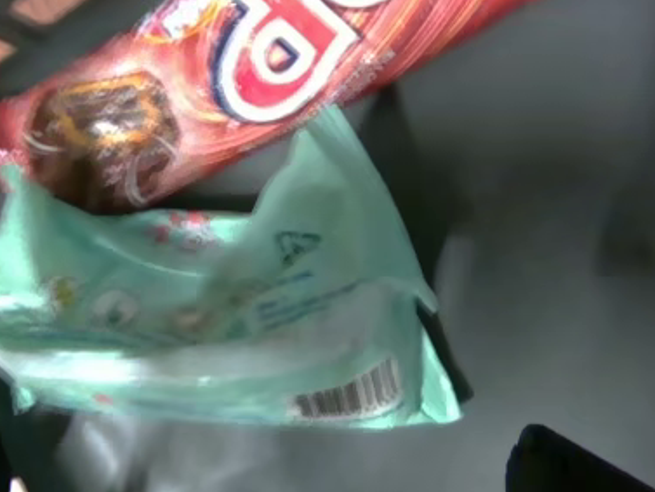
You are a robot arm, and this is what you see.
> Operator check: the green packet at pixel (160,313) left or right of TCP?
left
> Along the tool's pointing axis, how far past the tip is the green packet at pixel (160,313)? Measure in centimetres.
4.2 centimetres
